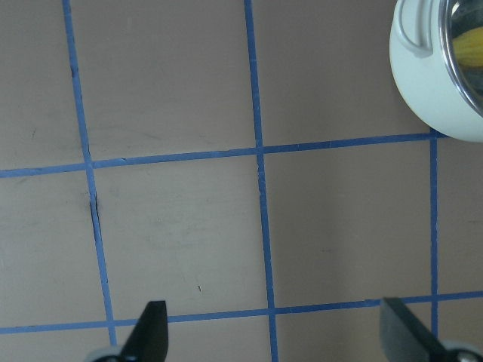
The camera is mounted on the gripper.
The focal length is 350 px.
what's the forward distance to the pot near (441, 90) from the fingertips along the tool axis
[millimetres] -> about 219 mm
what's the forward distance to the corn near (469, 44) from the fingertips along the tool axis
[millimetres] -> about 247 mm
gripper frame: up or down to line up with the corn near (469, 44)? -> up
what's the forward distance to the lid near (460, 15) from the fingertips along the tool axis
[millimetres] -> about 286 mm
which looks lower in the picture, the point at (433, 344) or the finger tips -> the point at (433, 344)
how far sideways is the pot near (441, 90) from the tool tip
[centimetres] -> 19.6 cm right
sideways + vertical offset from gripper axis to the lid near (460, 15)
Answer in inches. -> 9.9 in right / 9.1 in up
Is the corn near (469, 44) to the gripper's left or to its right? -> right
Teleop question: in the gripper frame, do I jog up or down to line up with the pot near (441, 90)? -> up
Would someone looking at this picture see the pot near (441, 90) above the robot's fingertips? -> yes
